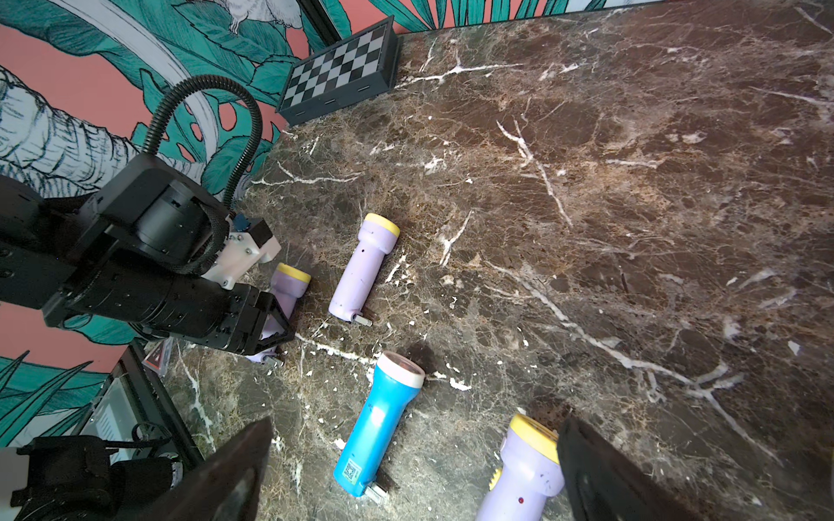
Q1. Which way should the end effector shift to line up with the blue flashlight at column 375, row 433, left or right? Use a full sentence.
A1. From the hand's current position, the blue flashlight at column 375, row 433 is to the left.

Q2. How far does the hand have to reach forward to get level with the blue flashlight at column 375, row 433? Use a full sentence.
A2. Depth-wise, along the approach, the blue flashlight at column 375, row 433 lies in front of the fingers by 4.4 in.

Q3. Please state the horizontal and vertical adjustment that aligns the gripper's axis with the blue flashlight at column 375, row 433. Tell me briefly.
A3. Move 1.4 in left and 6.1 in down.

